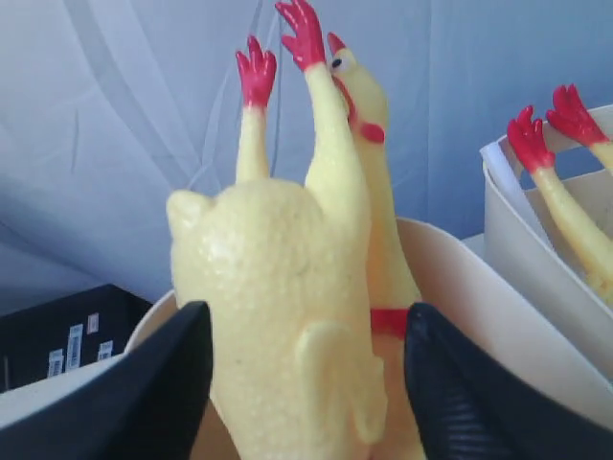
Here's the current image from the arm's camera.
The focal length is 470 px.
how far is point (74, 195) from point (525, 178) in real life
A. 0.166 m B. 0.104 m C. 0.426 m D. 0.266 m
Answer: C
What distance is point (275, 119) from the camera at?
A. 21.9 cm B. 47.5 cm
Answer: B
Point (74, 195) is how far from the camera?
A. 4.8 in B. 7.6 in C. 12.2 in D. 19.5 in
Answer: D
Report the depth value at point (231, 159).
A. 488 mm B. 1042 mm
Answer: A
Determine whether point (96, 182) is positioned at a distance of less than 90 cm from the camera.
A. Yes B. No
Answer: A
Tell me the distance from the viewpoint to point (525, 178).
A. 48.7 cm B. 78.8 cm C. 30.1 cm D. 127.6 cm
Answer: C
